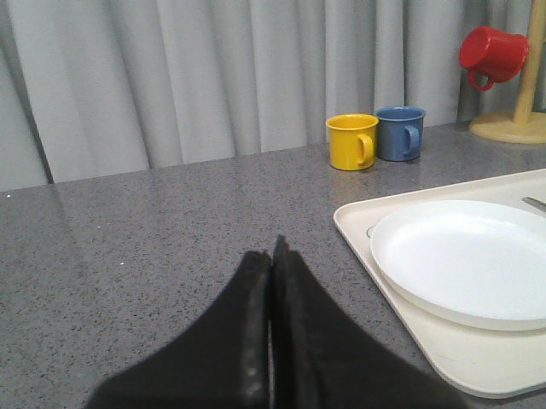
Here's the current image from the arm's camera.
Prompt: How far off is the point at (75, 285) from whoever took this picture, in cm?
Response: 42.5 cm.

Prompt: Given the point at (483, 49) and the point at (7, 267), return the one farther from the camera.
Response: The point at (483, 49).

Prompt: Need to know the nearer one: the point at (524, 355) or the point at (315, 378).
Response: The point at (315, 378).

